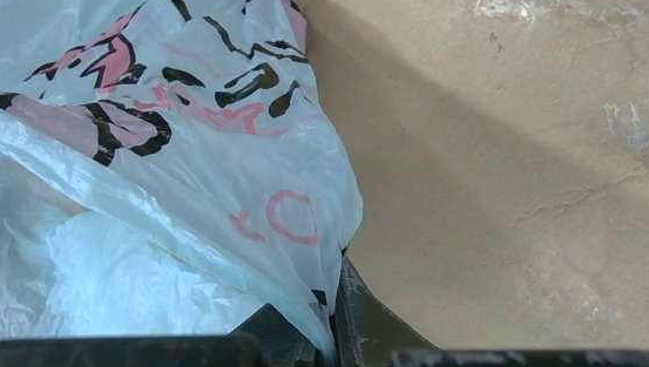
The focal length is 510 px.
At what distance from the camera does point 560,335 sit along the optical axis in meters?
0.236

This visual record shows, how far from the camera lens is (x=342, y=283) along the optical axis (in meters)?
0.115

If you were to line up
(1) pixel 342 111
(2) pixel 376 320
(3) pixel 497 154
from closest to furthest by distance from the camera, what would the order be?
(2) pixel 376 320, (3) pixel 497 154, (1) pixel 342 111

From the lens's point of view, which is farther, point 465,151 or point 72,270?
point 465,151

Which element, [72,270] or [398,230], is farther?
[398,230]

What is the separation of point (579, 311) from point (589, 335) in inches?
0.47

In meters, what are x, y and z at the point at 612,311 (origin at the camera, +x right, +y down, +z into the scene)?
(0.127, 0.056, 0.220)

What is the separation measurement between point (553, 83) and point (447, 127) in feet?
0.172

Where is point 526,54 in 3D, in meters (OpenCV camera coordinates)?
(0.090, -0.058, 0.224)

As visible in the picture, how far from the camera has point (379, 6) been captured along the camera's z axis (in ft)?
0.859

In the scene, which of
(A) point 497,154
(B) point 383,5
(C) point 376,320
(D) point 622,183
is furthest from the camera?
(B) point 383,5

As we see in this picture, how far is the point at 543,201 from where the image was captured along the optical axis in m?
0.230

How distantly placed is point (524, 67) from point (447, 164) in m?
0.058

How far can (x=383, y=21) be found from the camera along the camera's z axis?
0.262 metres

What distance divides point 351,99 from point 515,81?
0.089m

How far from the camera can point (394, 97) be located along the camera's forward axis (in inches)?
10.44

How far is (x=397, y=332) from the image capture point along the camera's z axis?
0.086 m

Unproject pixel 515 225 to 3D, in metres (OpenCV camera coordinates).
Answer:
(0.091, 0.020, 0.239)

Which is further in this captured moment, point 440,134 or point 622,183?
point 440,134

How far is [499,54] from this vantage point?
23.1 centimetres

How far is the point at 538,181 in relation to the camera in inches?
9.06

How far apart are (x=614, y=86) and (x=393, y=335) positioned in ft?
0.575

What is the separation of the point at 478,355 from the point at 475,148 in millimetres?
223
